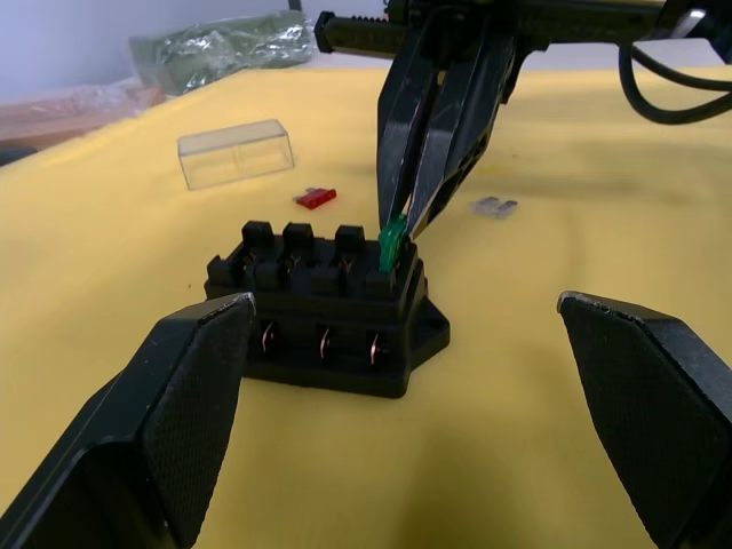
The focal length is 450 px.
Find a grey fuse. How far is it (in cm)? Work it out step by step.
Position in the image: (494, 207)
Edges: (471, 202), (512, 211)
Apparent size = sqrt((512 - 471)^2 + (211 - 202)^2) = 42 px
Actual size ≈ 2.0 cm
Distance = focal length * actual size / apparent size = 450 * 2.0 / 42 = 21.4 cm
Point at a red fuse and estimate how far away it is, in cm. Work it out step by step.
Position in the image: (316, 198)
Edges: (299, 204), (333, 189)
Apparent size = sqrt((333 - 299)^2 + (204 - 189)^2) = 37 px
Actual size ≈ 2.1 cm
Distance = focal length * actual size / apparent size = 450 * 2.1 / 37 = 25.5 cm
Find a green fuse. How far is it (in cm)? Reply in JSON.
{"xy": [392, 244], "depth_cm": 13.1}
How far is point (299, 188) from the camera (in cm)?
26.7
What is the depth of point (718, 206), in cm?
19.5
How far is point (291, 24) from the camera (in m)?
0.647
